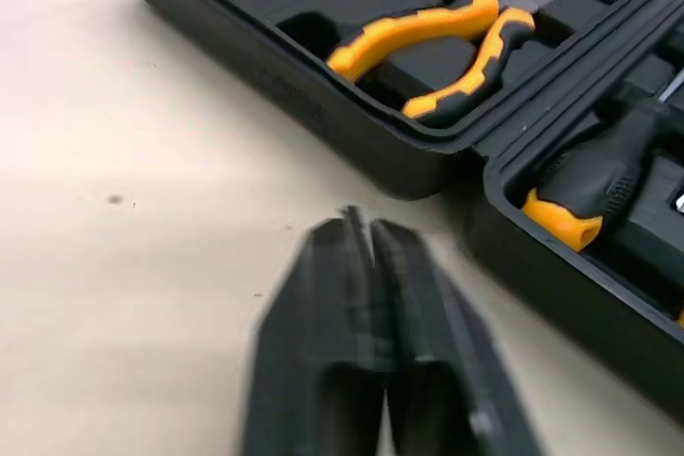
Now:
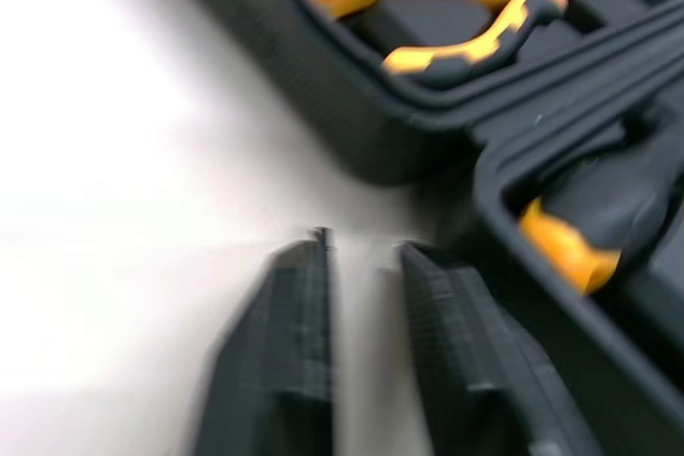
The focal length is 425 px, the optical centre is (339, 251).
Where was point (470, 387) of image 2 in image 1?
on the gripper
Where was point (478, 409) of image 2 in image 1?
on the gripper
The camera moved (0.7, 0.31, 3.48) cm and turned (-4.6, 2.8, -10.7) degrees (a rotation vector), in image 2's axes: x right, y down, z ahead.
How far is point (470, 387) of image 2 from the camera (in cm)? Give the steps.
Match in image 1: it moves with the camera, so can't triangulate
Depth ≈ 5.7 cm
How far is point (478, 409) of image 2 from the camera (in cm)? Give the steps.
Match in image 1: it moves with the camera, so can't triangulate
Depth ≈ 5.8 cm
